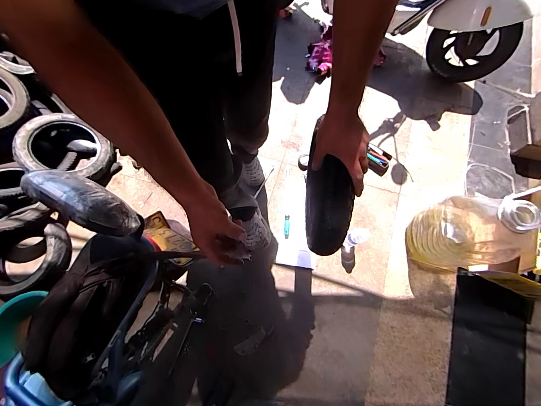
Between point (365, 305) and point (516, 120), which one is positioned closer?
point (365, 305)

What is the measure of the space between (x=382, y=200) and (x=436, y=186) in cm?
27.0

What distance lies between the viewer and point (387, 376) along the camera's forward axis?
1021 mm

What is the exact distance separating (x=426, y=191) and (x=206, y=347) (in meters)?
1.234

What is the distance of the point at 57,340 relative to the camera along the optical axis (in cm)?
44.4

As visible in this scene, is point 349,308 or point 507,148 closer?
point 349,308

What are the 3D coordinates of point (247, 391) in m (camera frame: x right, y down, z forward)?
(-0.091, 0.741, 0.989)

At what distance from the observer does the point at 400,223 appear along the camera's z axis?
119.6cm

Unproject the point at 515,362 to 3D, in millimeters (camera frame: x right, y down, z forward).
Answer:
(1013, 658, 1038)

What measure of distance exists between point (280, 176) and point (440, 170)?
801mm

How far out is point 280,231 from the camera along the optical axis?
3.888 ft

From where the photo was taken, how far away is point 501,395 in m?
0.991

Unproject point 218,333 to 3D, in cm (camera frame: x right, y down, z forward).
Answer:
(-22.3, 55.5, 106.9)

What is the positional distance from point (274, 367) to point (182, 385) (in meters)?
0.381

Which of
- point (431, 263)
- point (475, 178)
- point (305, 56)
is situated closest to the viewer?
point (431, 263)

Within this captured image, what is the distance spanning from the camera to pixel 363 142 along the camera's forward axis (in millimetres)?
460

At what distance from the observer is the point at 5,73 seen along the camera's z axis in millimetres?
1141

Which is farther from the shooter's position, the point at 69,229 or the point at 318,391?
the point at 69,229

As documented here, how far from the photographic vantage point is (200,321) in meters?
1.069

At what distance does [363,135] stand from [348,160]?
2.11 inches

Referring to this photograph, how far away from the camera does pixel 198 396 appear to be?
102.0 centimetres

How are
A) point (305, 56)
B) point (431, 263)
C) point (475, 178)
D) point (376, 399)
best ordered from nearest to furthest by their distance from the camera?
point (376, 399), point (431, 263), point (475, 178), point (305, 56)

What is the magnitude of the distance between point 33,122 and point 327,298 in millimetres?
1574
